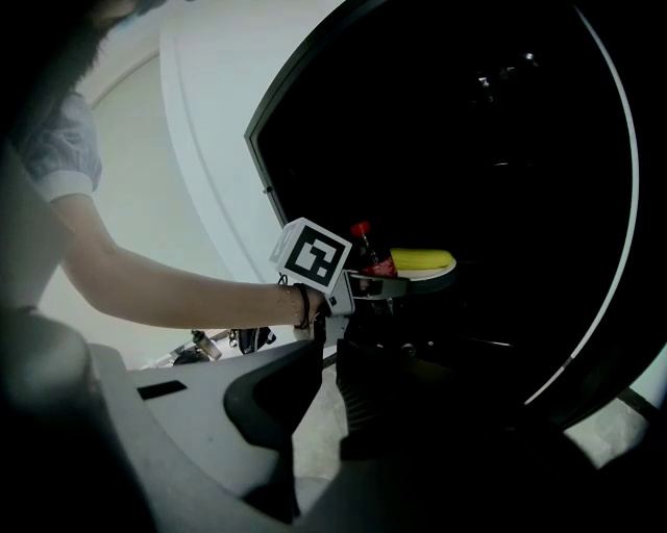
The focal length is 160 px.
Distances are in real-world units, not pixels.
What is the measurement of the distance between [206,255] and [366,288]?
2.972 feet

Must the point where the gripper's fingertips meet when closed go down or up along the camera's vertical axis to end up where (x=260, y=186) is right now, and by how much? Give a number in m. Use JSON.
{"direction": "up", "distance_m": 0.356}

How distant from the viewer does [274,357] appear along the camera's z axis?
0.067m

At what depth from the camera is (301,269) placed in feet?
0.519

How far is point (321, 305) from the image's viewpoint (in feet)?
0.609

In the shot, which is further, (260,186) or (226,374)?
(260,186)

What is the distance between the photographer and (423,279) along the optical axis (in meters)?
0.303

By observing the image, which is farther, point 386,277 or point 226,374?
point 386,277

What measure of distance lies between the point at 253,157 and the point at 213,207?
46.7 cm

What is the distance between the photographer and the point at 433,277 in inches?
11.63

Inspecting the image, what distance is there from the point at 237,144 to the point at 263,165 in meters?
0.488

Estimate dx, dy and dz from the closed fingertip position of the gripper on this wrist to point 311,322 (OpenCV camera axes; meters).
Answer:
(-0.022, 0.016, 0.077)

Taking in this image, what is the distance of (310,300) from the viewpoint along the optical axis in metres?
0.181

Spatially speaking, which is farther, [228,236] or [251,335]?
[251,335]

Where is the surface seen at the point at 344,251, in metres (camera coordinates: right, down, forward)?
(0.011, -0.016, 0.171)

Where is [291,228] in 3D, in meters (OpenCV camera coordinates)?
(-0.048, -0.042, 0.170)

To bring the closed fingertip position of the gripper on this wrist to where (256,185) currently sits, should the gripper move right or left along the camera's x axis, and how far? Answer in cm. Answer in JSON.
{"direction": "left", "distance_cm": 29.1}

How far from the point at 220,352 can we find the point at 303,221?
108.5 centimetres

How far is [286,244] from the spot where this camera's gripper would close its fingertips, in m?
0.102

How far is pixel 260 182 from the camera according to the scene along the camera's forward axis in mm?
529

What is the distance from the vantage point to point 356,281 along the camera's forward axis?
0.627 feet

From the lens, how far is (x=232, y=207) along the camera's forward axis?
0.534m

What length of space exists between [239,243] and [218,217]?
13.6 centimetres

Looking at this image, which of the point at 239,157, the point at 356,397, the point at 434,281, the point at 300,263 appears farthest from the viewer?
the point at 239,157

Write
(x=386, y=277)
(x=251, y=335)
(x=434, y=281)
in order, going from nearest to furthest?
1. (x=386, y=277)
2. (x=434, y=281)
3. (x=251, y=335)

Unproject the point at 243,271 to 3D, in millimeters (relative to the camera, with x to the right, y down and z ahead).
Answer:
(-389, 23, 618)

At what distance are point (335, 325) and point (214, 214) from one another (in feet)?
2.116
